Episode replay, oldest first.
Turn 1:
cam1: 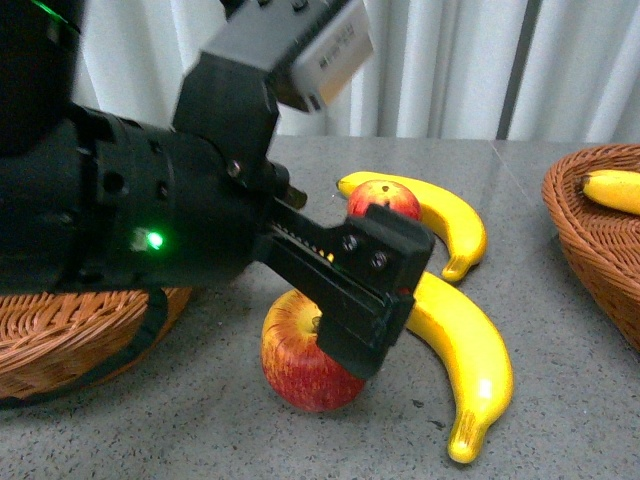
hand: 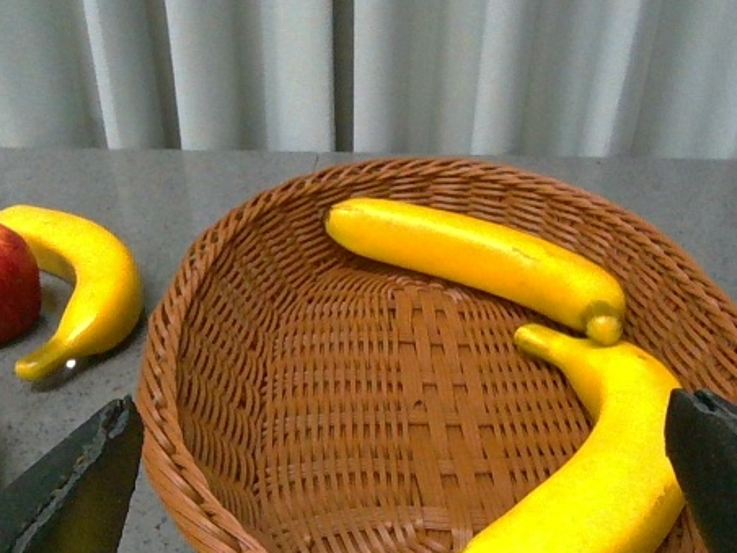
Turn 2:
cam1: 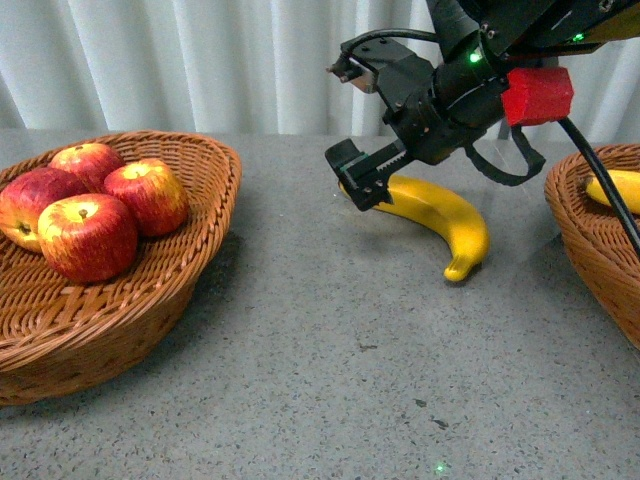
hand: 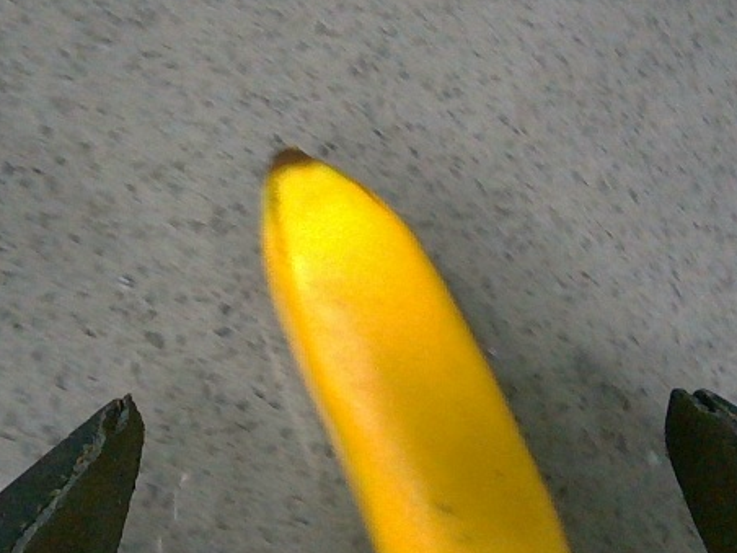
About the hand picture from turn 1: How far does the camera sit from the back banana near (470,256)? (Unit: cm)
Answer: around 37.5 centimetres
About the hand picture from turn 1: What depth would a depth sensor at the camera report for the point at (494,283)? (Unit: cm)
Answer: around 37.1 centimetres
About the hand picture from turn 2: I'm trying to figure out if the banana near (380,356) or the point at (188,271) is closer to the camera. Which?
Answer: the banana near (380,356)
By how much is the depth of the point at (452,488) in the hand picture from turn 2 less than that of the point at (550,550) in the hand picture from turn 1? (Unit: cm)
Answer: 9.3 centimetres
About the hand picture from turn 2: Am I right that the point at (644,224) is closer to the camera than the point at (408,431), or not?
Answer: no
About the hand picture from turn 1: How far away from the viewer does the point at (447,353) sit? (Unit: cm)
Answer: around 34.5 centimetres
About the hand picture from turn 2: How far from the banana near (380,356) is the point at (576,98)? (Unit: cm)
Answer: around 10.8 centimetres
